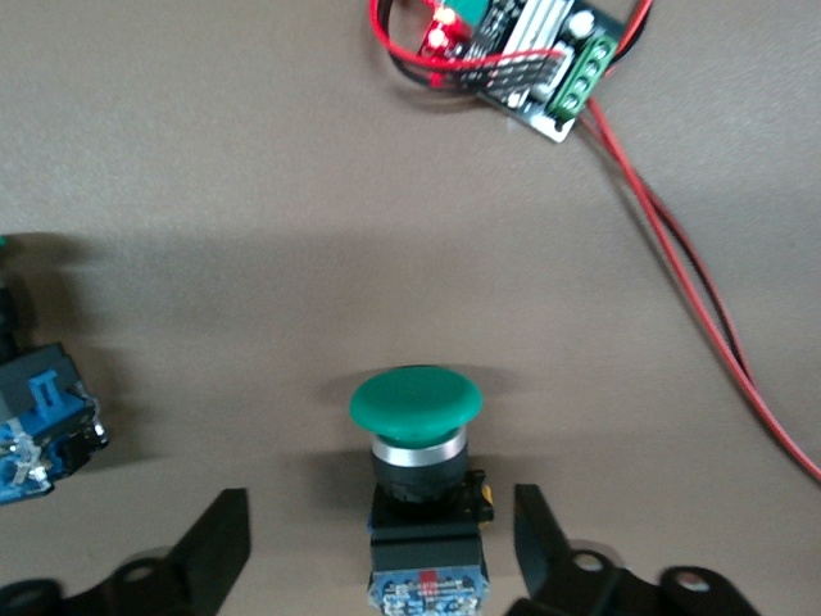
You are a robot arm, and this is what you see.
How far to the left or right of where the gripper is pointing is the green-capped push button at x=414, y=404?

right 10 mm

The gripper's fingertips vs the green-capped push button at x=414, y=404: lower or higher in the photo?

lower

